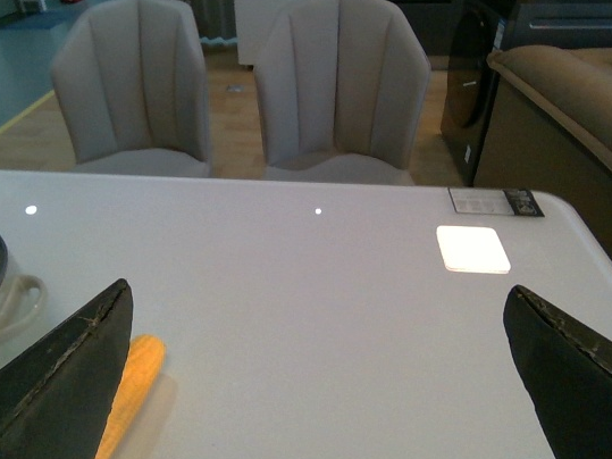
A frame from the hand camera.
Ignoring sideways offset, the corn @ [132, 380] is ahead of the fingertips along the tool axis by 203 mm.
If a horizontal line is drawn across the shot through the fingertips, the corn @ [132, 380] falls below it.
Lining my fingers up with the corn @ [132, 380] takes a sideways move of 148 mm to the left.
